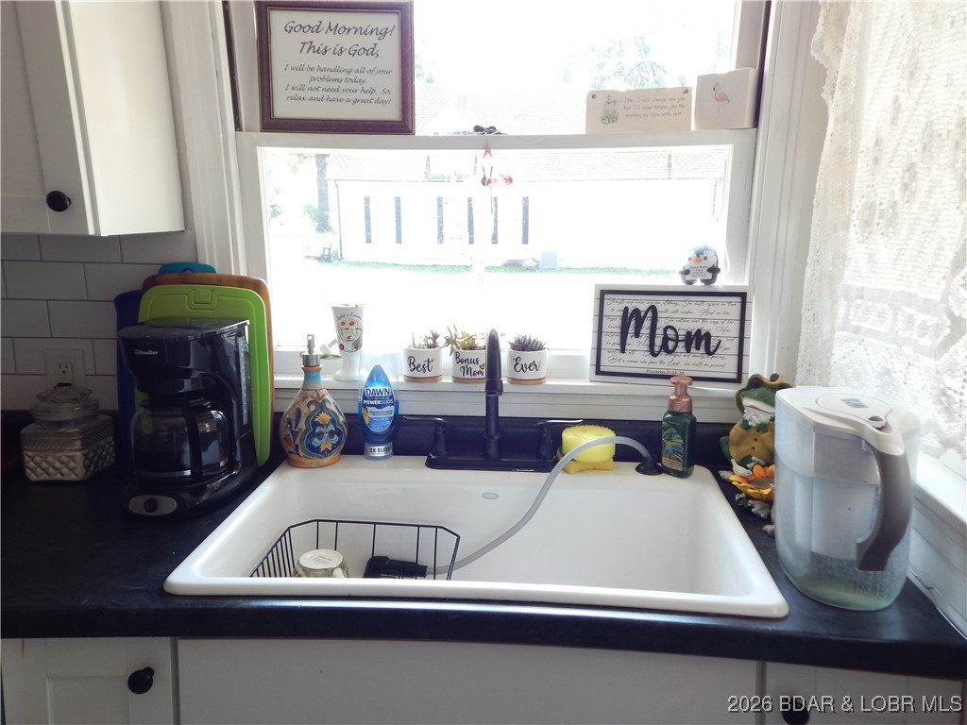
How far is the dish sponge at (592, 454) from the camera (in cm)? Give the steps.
Edge pixels: (556, 454), (614, 454)
True size ~ 11.6 cm
Apparent size = 614 - 556 = 58 px
Focal length ~ 640 px
Distance = focal length * true size / apparent size = 640 * 11.6 / 58 = 128.0 cm
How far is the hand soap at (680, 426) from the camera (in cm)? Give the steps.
Edge pixels: (682, 375), (675, 476)
True size ~ 19.5 cm
Apparent size = sqrt((682 - 675)**2 + (476 - 375)**2) = 101 px
Distance = focal length * true size / apparent size = 640 * 19.5 / 101 = 123.6 cm
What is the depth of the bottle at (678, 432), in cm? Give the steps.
Edge pixels: (681, 375), (675, 476)
True size ~ 19.5 cm
Apparent size = sqrt((681 - 675)**2 + (476 - 375)**2) = 101 px
Distance = focal length * true size / apparent size = 640 * 19.5 / 101 = 123.6 cm
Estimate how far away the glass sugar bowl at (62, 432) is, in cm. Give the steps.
Edge pixels: (66, 383), (66, 481)
True size ~ 20.2 cm
Apparent size = 481 - 383 = 98 px
Distance = focal length * true size / apparent size = 640 * 20.2 / 98 = 131.9 cm
